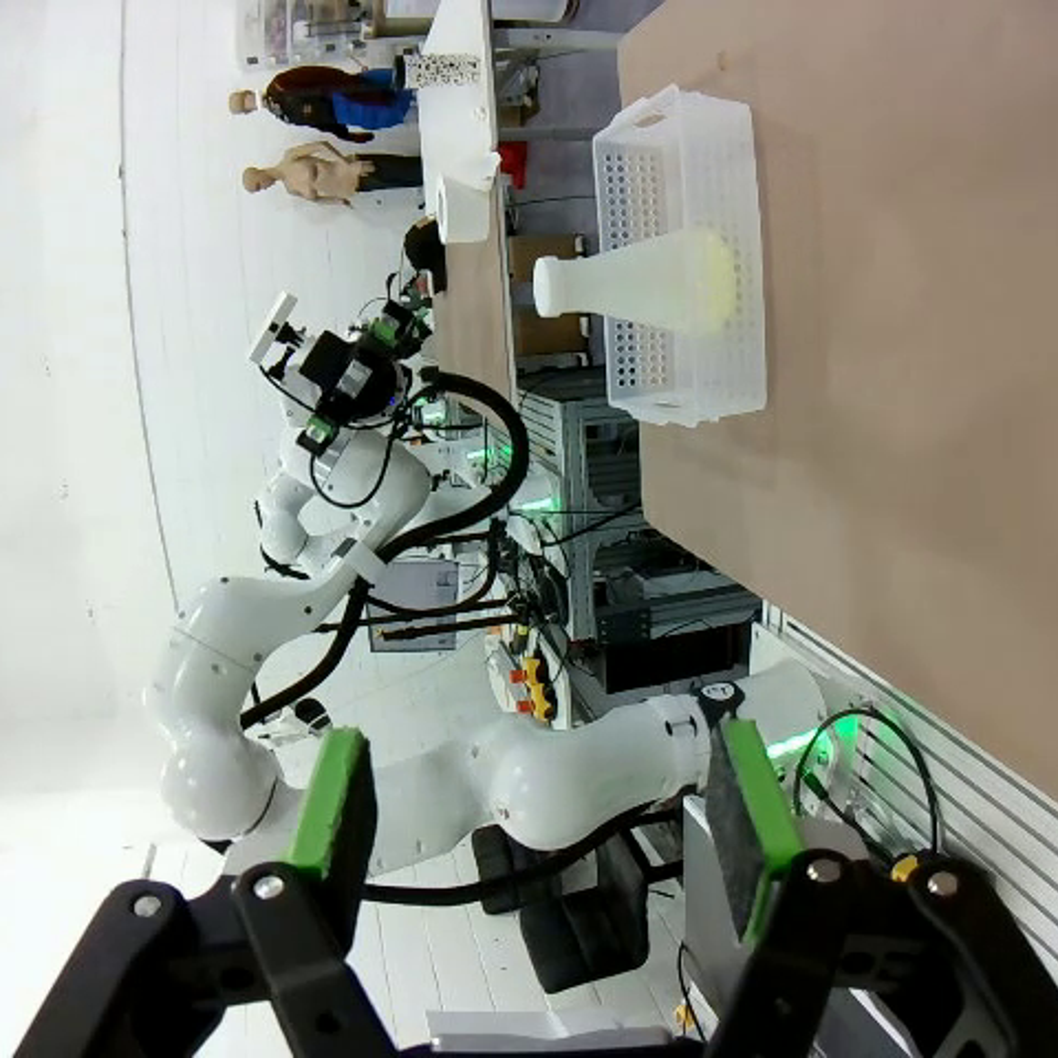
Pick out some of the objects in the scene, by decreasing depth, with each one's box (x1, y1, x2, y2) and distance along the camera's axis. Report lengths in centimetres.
- mannequin: [242, 141, 423, 205], 399.1 cm
- mannequin: [229, 66, 414, 143], 367.6 cm
- black office chair: [472, 827, 681, 994], 239.1 cm
- white plastic basket: [593, 86, 767, 425], 73.8 cm

